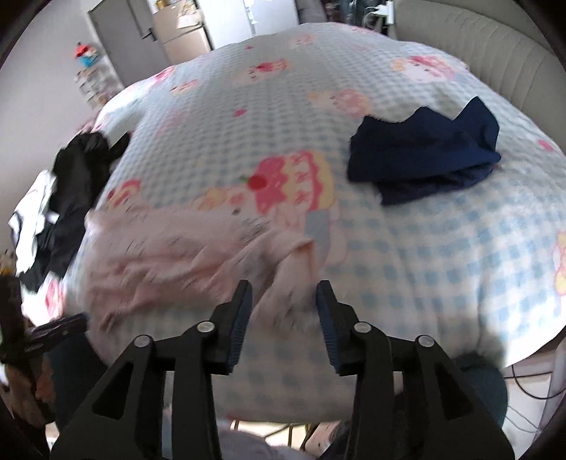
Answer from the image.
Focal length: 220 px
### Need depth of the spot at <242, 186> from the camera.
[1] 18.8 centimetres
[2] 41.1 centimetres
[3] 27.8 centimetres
[3]

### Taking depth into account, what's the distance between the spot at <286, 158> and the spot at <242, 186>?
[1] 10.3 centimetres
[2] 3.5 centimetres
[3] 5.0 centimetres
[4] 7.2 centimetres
[4]

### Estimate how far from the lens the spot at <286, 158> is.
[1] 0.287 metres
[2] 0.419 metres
[1]

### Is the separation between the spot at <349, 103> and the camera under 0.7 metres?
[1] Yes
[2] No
[1]

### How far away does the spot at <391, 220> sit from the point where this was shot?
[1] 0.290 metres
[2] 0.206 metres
[2]

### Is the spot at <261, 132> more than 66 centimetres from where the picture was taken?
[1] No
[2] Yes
[1]

